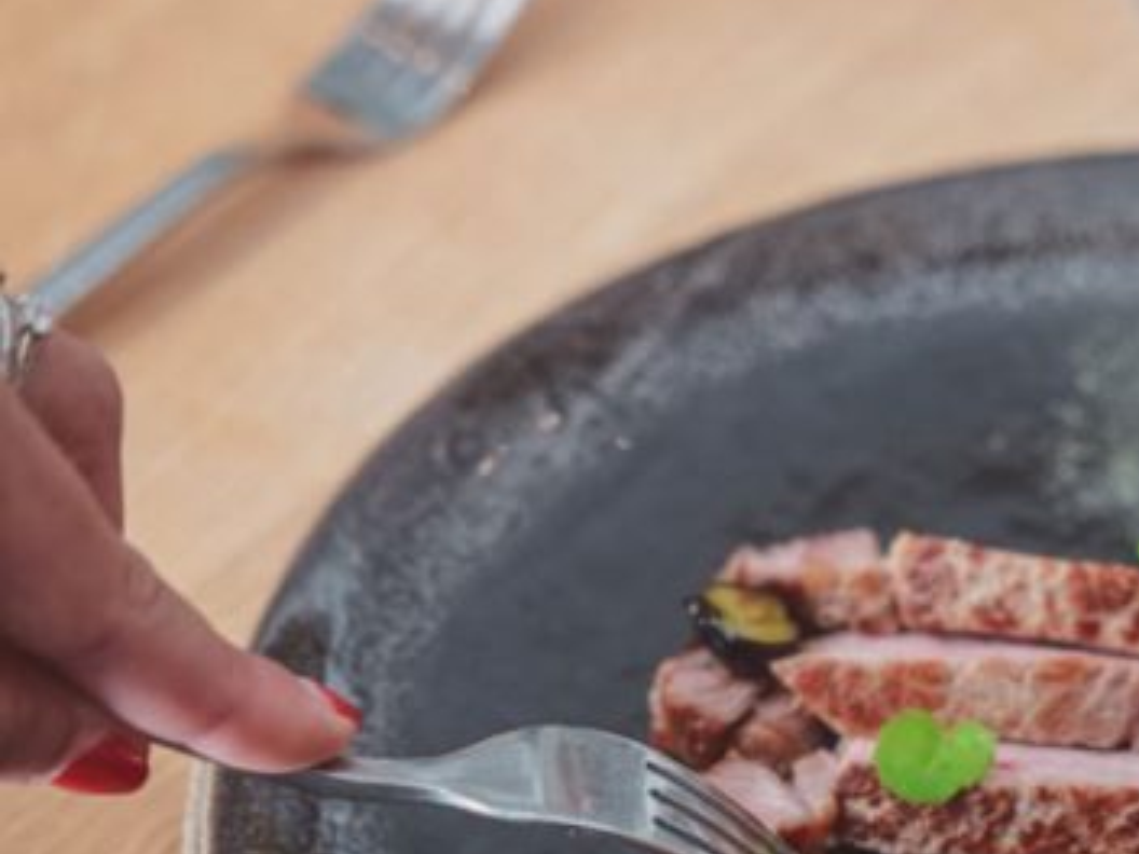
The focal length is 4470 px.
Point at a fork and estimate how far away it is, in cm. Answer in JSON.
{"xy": [626, 813], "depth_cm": 64.0}
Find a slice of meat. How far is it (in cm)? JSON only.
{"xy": [1062, 703], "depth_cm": 69.9}
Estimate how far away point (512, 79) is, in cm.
85.6
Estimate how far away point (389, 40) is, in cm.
85.3
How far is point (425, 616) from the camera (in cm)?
70.7
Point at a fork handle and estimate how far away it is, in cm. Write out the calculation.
Location: (147, 224)
Edge pixels: (37, 299), (263, 143)
Span in pixels = sqrt((263 - 37)^2 + (299 - 143)^2) = 275 px
Physical span: about 4.9 cm
Depth = focal length * physical span / span in pixels = 4470 * 4.9 / 275 = 79.6 cm
